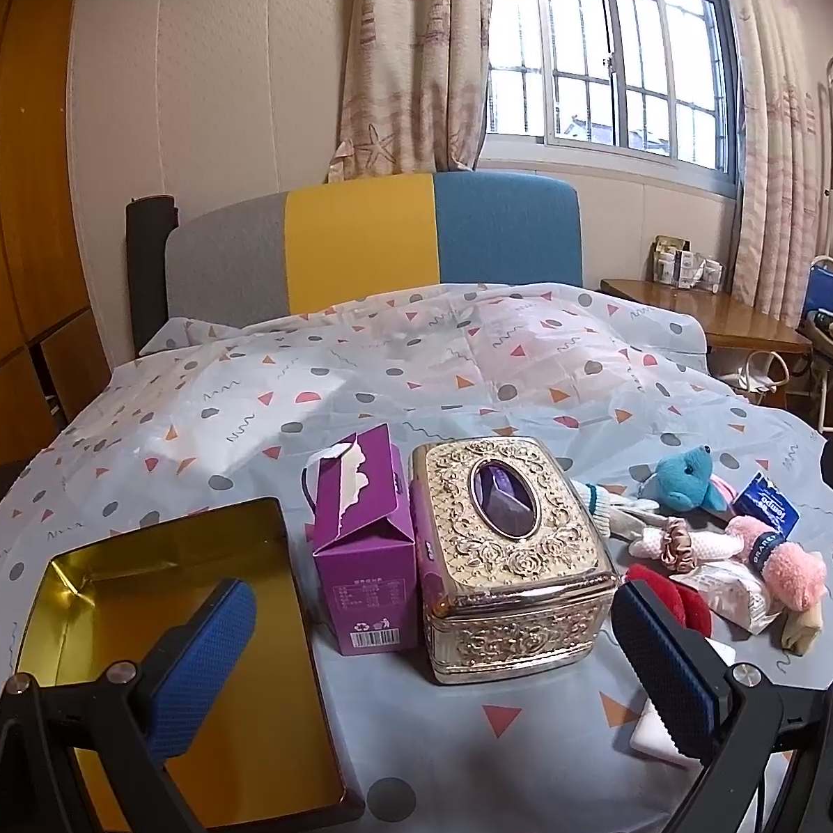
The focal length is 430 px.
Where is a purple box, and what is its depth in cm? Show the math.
Position in the image: (364, 554)
Edges: (312, 545), (414, 535)
Apparent size = √((414 - 312)² + (545 - 535)²) = 102 px
Physical size ≈ 5.9 cm
Depth = focal length × physical size / apparent size = 430 × 5.9 / 102 = 24.9 cm
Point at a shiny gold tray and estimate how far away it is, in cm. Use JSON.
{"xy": [263, 758], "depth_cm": 22.2}
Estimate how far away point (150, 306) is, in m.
1.022
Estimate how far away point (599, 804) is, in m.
0.188
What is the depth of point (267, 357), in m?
0.700
